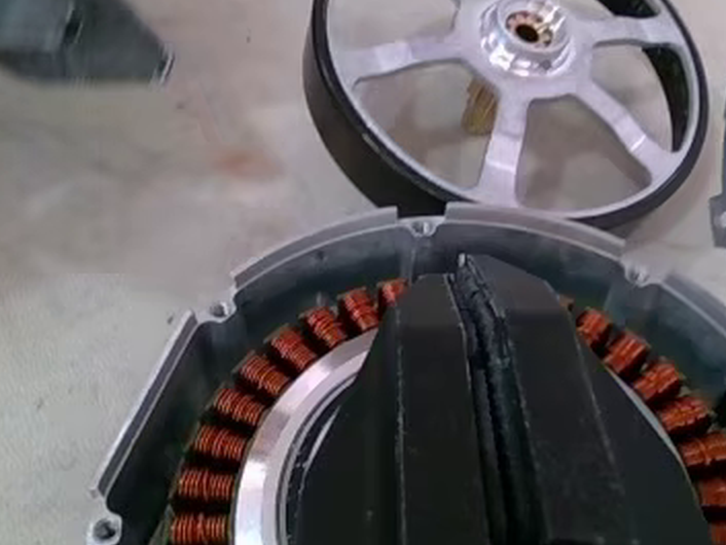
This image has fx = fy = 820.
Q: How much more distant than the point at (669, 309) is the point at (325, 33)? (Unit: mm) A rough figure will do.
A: approximately 38 millimeters
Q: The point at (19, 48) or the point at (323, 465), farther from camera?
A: the point at (19, 48)
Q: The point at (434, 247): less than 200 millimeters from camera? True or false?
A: true
